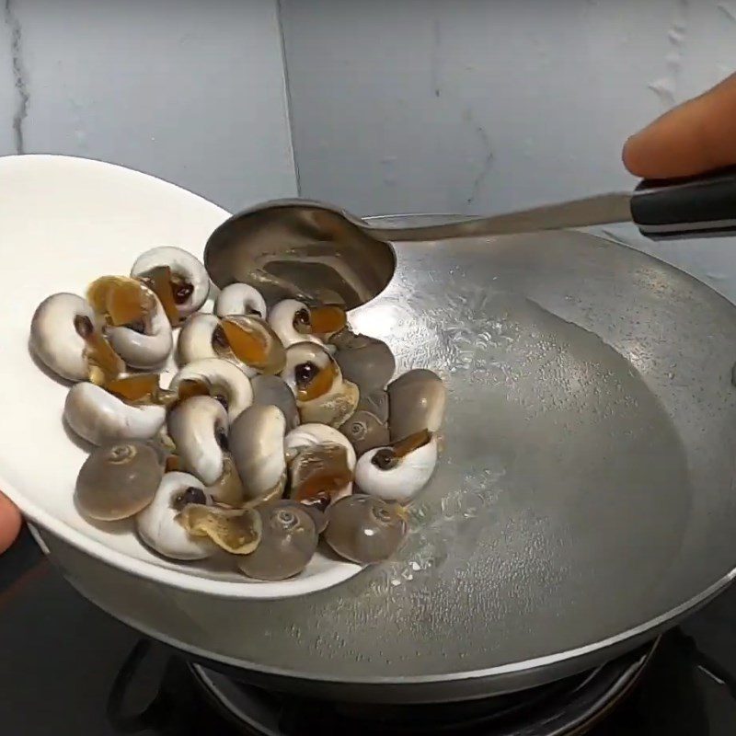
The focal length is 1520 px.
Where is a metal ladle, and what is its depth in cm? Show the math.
Pixel: (355, 247)
Edges: (204, 261), (627, 213)
Span in pixels = √((627 − 204)² + (261 − 213)²) = 426 px
Real span ≈ 17.7 cm
Depth = focal length × real span ÷ span in pixels = 1520 × 17.7 ÷ 426 = 63.2 cm
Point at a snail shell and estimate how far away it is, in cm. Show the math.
Pixel: (259, 452)
Edges: (257, 404), (262, 500)
Span in pixels = √((262 − 257)² + (500 − 404)²) = 96 px
Real span ≈ 3.6 cm
Depth = focal length × real span ÷ span in pixels = 1520 × 3.6 ÷ 96 = 57.0 cm
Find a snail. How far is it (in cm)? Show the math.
Pixel: (205, 446)
Edges: (187, 399), (230, 505)
Span in pixels = √((230 − 187)² + (505 − 399)²) = 114 px
Real span ≈ 4.2 cm
Depth = focal length × real span ÷ span in pixels = 1520 × 4.2 ÷ 114 = 56.0 cm
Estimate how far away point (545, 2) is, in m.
0.737
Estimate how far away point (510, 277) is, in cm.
70.8
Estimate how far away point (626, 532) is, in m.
0.586
